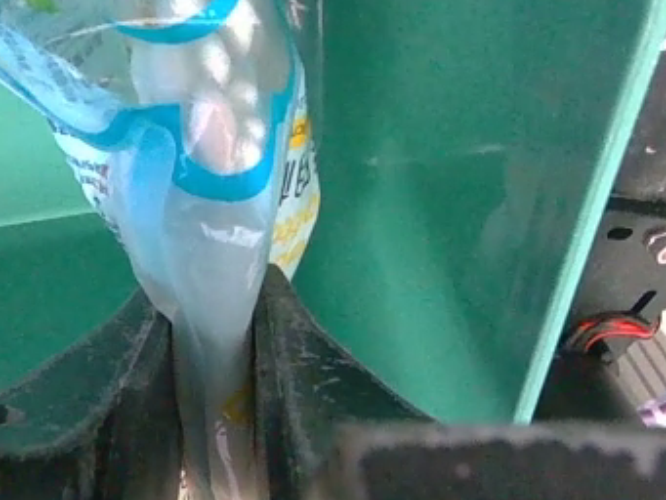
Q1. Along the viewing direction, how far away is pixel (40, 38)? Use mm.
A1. 88 millimetres.

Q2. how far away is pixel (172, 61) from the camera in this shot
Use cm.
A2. About 9.1 centimetres from the camera.

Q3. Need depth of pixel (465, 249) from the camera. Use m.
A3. Roughly 0.149 metres from the viewpoint.

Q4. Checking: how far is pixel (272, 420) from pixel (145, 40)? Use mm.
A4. About 47 millimetres, straight-line.

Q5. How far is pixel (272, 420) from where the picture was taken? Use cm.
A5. The camera is 8.2 centimetres from pixel (272, 420).

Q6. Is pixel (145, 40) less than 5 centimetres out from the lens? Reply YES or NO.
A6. NO

